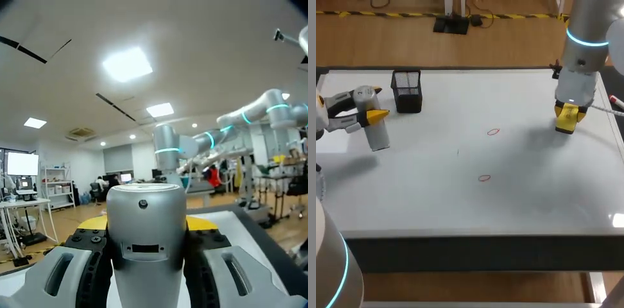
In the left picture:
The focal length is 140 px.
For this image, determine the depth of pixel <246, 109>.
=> about 0.57 m
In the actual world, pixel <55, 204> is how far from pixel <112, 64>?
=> about 4.53 m
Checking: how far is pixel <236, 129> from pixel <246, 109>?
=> about 0.19 m
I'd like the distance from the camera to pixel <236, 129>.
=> about 0.73 m
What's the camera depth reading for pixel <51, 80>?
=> about 1.54 m
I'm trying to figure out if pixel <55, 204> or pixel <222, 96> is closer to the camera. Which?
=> pixel <222, 96>
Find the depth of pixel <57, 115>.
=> about 2.65 m
